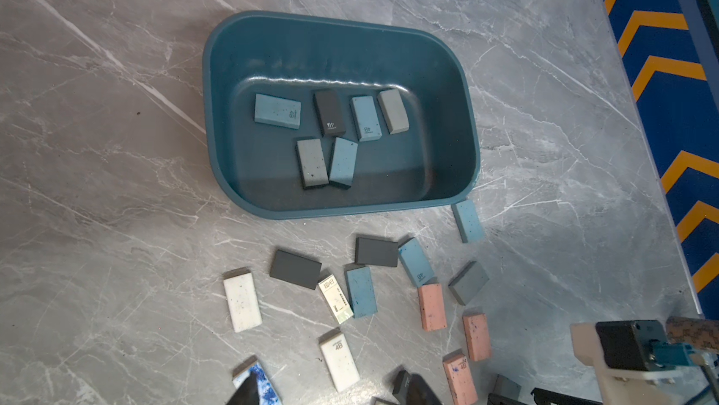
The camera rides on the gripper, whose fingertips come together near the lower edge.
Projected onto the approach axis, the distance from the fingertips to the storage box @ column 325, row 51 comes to 26 cm.
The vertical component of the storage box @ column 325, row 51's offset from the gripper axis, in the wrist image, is 11 cm up.
